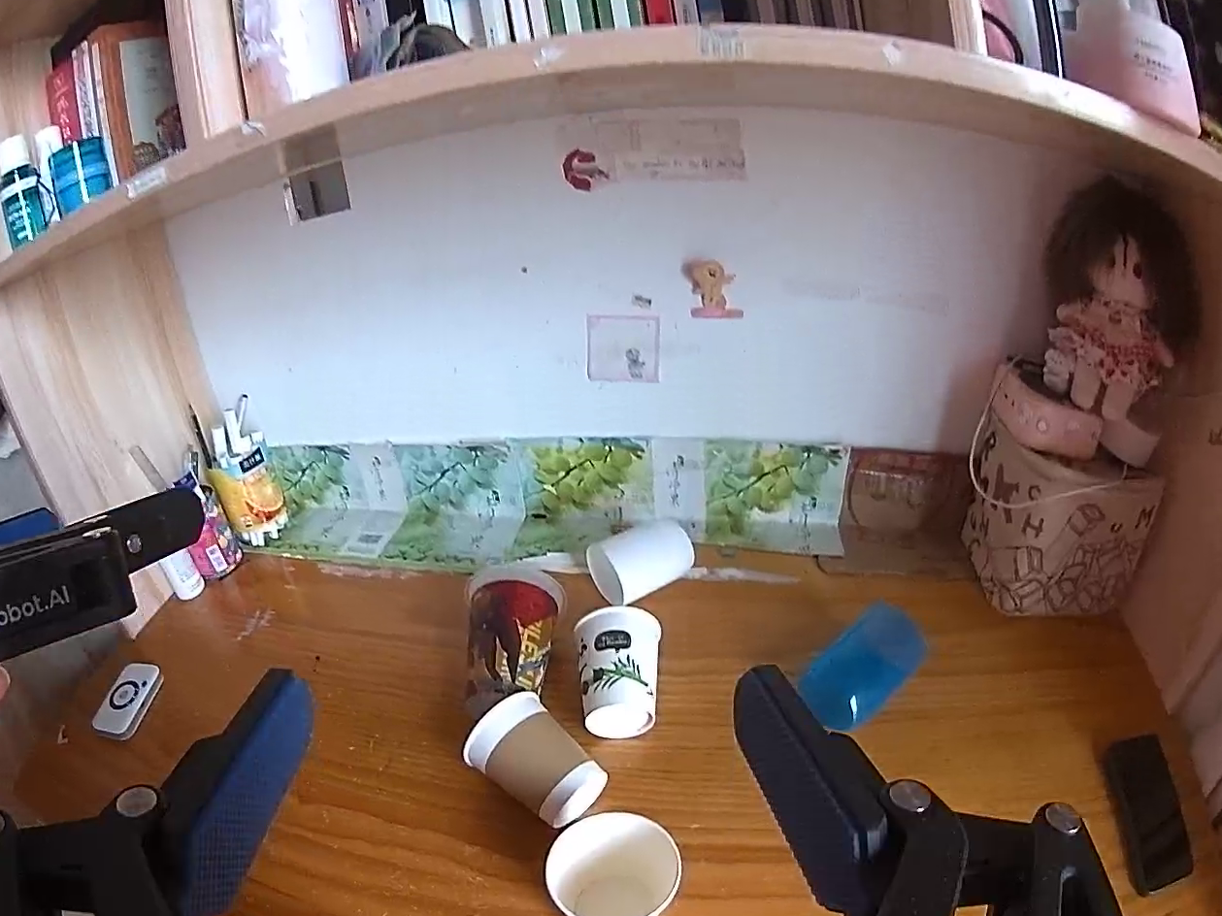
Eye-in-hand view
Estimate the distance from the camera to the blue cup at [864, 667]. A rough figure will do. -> 39cm
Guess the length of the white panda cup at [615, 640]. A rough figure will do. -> 10cm
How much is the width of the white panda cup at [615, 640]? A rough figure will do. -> 6cm
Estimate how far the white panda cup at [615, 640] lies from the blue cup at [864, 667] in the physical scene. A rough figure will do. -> 20cm
